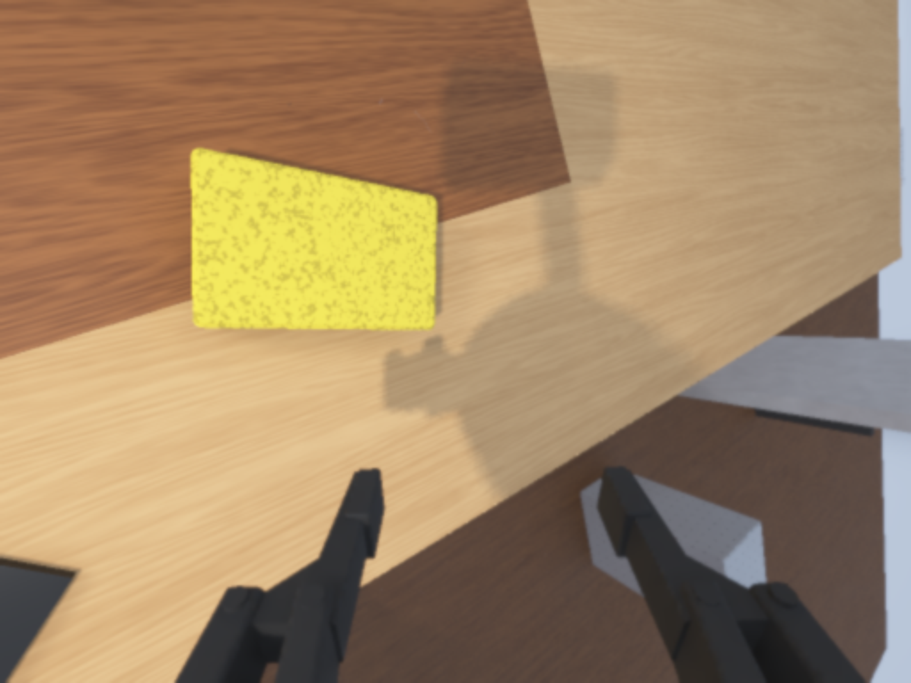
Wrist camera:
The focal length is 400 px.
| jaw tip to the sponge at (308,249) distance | 13.1 centimetres |
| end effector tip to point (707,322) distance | 38.5 centimetres |
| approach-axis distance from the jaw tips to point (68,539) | 2.7 centimetres |
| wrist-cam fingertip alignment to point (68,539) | 16.8 centimetres left / 5.5 centimetres down |
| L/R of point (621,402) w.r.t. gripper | right |
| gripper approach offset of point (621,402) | 20.1 centimetres |
